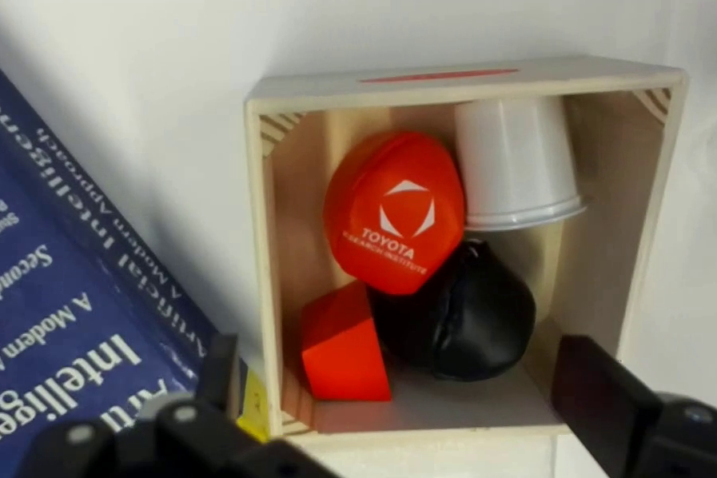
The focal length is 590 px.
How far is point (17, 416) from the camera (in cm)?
24.6
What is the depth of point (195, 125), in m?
0.240
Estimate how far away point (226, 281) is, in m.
0.269
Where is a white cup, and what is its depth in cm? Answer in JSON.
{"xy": [516, 165], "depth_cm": 20.6}
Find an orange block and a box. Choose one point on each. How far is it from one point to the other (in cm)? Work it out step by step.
Orange block: pixel (342, 360), depth ≈ 23.6 cm
Box: pixel (577, 256), depth ≈ 24.3 cm
Difference in the image plane ≈ 10.7 cm
Depth difference = 24.3 - 23.6 = 0.7 cm
Total distance = √(difference in the image plane² + depth difference²) = √(10.7² + 0.7²) = 10.7 cm
